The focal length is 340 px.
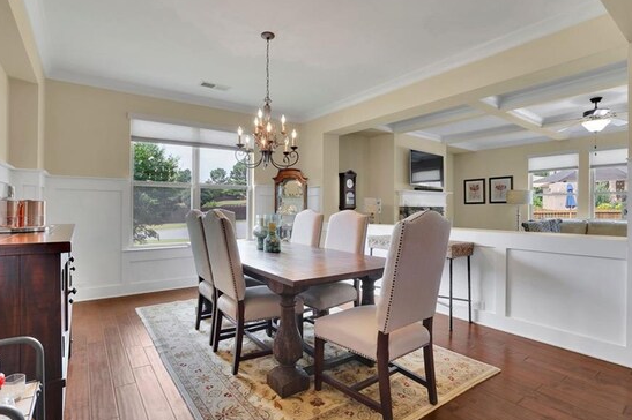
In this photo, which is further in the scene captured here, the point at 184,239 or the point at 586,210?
the point at 586,210

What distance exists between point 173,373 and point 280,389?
31.1 inches

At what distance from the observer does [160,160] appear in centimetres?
445

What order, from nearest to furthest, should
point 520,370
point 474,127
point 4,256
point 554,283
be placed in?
point 4,256, point 520,370, point 554,283, point 474,127

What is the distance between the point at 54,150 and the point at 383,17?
12.3ft

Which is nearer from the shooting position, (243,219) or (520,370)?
(520,370)

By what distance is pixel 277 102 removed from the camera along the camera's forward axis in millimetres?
4813

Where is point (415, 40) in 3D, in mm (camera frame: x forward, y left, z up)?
(3058, -883, 1518)

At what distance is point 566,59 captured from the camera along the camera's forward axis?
273 centimetres

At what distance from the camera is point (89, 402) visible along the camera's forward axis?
74.1 inches

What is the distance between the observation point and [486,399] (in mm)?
2026

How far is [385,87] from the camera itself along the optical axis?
4.09 meters

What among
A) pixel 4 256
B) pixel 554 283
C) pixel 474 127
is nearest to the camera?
pixel 4 256

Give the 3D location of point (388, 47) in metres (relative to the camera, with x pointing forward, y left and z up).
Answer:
(3.19, -0.67, 1.52)

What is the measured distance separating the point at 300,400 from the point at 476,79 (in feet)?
10.3

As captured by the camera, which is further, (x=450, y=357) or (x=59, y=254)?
(x=450, y=357)

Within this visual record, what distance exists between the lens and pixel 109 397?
6.35 ft

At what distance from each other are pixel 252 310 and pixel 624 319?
270 centimetres

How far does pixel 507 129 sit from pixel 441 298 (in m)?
3.96

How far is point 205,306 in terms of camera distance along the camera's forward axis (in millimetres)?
3277

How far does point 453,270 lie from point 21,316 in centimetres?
354

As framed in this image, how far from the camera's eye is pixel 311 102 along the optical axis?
15.8 feet

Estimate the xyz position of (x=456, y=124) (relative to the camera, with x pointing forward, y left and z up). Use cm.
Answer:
(596, -244, 150)
